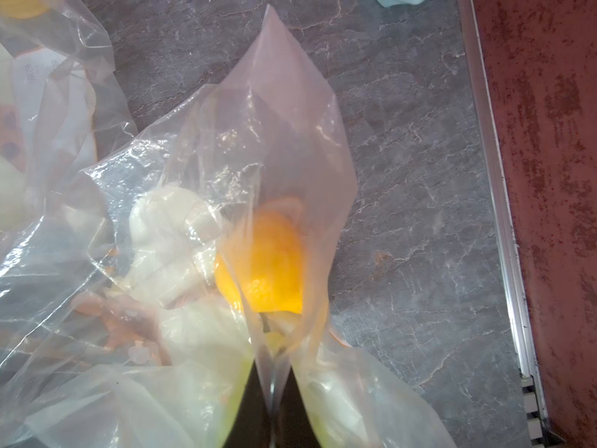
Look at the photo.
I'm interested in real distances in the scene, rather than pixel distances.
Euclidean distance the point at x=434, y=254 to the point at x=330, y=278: 5 inches
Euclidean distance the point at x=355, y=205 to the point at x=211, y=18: 10 inches
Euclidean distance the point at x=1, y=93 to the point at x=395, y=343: 20 inches
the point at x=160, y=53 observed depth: 10 inches
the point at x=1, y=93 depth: 9 inches
